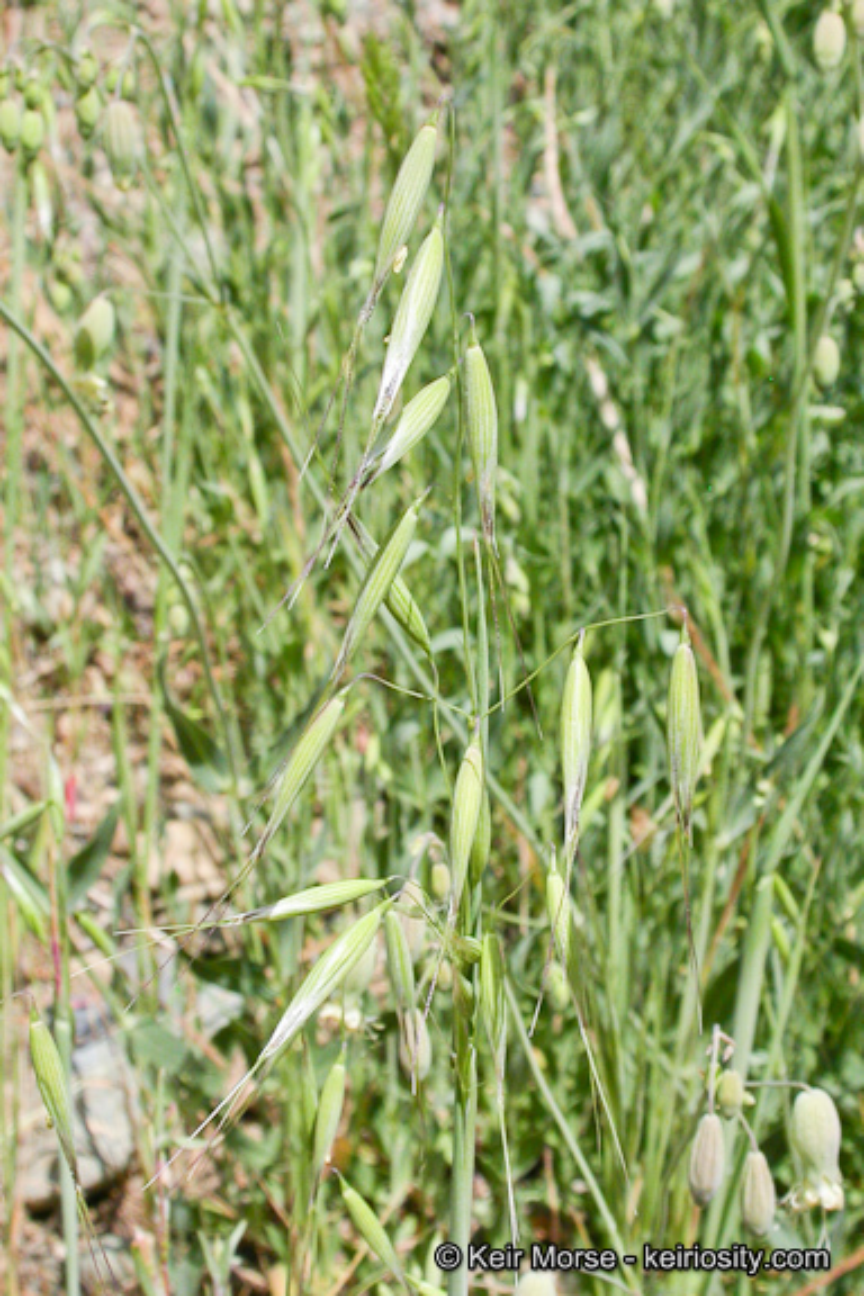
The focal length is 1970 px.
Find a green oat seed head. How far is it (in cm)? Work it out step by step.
Position in the image: (574, 741)
Edges: (568, 860), (581, 633)
Size in the image = sqrt((581 - 568)^2 + (860 - 633)^2) = 227 px
True size ≈ 2.6 cm
Depth = focal length * true size / size in the image = 1970 * 2.6 / 227 = 22.6 cm
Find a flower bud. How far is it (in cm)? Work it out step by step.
Position in the image: (122, 142)
Edges: (120, 100), (124, 190)
Size in the image = sqrt((124 - 120)^2 + (190 - 100)^2) = 90 px
True size ≈ 1.5 cm
Depth = focal length * true size / size in the image = 1970 * 1.5 / 90 = 32.8 cm
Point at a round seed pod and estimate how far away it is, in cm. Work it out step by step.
Position in the image: (817, 1135)
Edges: (811, 1090), (822, 1177)
Size in the image = sqrt((822 - 811)^2 + (1177 - 1090)^2) = 88 px
True size ≈ 1.2 cm
Depth = focal length * true size / size in the image = 1970 * 1.2 / 88 = 26.9 cm
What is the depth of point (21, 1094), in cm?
39.1
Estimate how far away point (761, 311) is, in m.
0.444
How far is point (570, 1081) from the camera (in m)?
0.357
